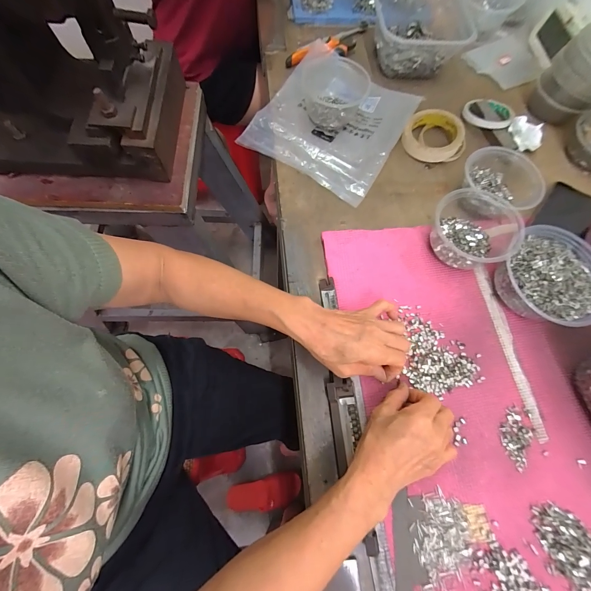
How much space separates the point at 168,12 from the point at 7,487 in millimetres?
887

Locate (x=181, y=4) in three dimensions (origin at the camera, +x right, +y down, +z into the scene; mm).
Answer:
(-240, -613, 604)

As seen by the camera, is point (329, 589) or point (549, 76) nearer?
point (329, 589)

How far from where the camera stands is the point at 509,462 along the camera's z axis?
1.125 ft

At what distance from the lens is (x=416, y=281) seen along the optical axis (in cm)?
41.7

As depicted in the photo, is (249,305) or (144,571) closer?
(249,305)

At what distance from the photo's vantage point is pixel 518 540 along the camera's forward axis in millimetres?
318

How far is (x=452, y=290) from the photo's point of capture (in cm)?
41.7

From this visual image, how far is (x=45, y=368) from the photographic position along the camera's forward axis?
21.5cm

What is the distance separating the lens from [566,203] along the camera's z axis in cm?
54.9

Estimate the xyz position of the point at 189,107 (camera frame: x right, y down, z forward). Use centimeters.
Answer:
(-20.2, -35.7, 54.4)

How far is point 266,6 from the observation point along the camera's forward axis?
0.615 m

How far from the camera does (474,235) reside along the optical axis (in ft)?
1.381

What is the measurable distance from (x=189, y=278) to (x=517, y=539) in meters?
0.476

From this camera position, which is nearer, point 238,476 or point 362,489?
point 362,489

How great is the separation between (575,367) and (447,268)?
20.5cm

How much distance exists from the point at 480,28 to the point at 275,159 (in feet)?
1.837

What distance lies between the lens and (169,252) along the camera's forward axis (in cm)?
35.5

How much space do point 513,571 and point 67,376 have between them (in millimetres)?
480

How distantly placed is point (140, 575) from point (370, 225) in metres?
0.608

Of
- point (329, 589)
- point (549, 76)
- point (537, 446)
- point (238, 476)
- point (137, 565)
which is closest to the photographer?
point (329, 589)

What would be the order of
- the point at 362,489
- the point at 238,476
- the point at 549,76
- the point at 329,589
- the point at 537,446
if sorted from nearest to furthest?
the point at 362,489, the point at 329,589, the point at 537,446, the point at 549,76, the point at 238,476

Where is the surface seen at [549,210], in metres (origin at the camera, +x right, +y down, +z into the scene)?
(0.504, -0.168, 0.567)
